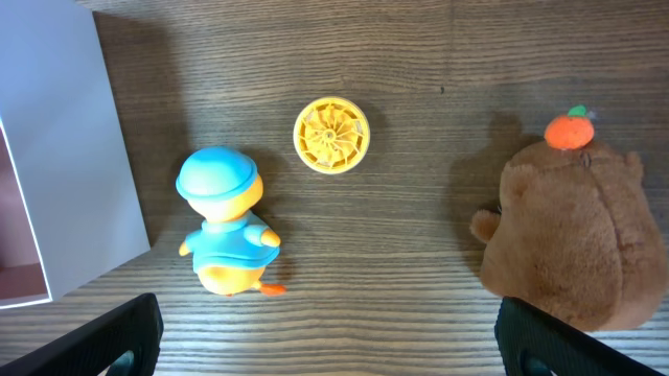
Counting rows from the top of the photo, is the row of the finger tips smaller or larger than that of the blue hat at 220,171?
larger
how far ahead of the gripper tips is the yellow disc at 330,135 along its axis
approximately 15.0 cm
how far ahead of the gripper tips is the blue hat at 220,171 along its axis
approximately 12.8 cm
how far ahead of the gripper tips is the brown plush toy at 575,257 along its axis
approximately 7.2 cm
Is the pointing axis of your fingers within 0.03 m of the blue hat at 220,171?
no
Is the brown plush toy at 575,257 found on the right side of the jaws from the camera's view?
yes
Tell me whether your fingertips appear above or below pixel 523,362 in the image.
above
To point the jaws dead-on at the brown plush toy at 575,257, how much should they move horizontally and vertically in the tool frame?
right: 12.6 cm and down: 3.4 cm
